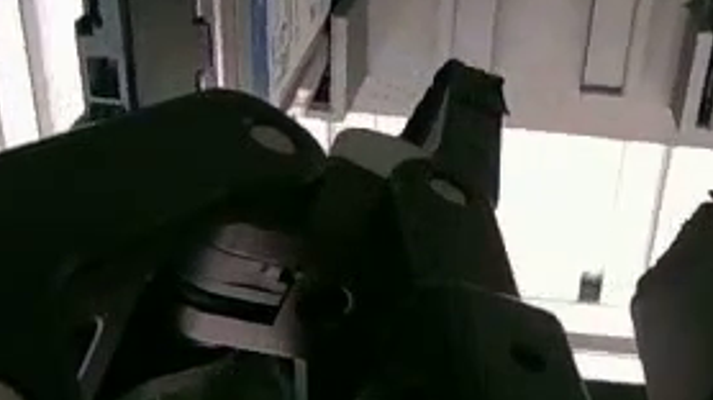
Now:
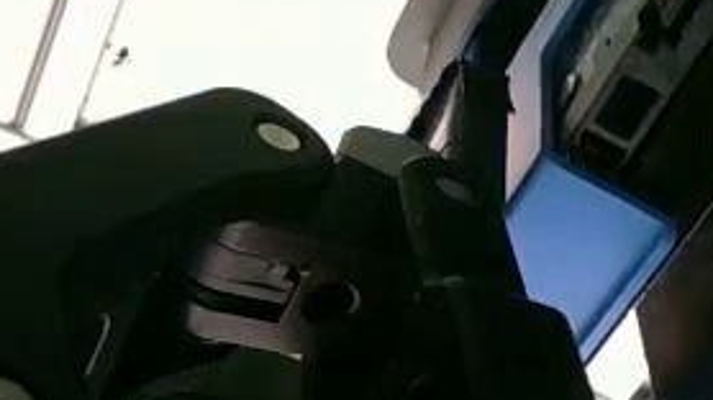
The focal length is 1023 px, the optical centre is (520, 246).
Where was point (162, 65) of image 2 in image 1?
hidden
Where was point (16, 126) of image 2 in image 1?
hidden
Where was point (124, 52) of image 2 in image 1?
hidden
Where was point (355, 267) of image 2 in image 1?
on the gripper
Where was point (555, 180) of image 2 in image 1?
hidden
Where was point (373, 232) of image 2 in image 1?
on the gripper
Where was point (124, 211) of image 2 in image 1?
on the gripper
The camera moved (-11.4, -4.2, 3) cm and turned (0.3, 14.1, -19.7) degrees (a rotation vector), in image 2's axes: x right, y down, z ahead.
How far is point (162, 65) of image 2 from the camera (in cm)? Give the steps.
In image 1: hidden, so can't triangulate
Depth by eye: about 28.8 cm
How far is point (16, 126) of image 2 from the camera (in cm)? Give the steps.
In image 1: hidden, so can't triangulate
Depth by eye: about 29.6 cm
